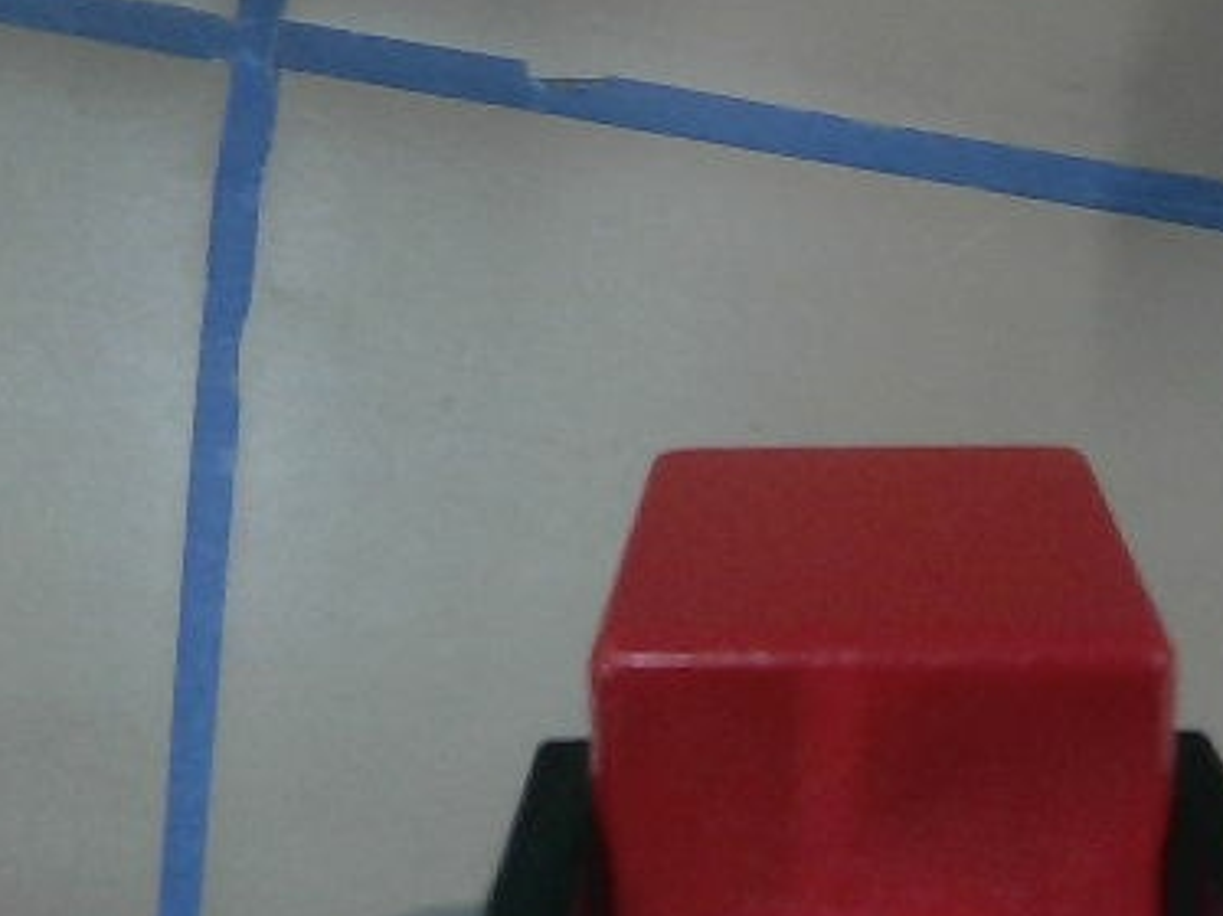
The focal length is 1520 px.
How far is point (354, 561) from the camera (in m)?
0.330
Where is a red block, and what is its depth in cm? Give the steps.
Position in the image: (884, 665)
Edge pixels: (596, 752), (1169, 752)
Span in pixels = 1169 - 596 = 573 px
Real span ~ 4.9 cm
Depth = focal length * real span / span in pixels = 1520 * 4.9 / 573 = 13.0 cm
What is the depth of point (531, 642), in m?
0.334
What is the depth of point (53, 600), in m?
0.337
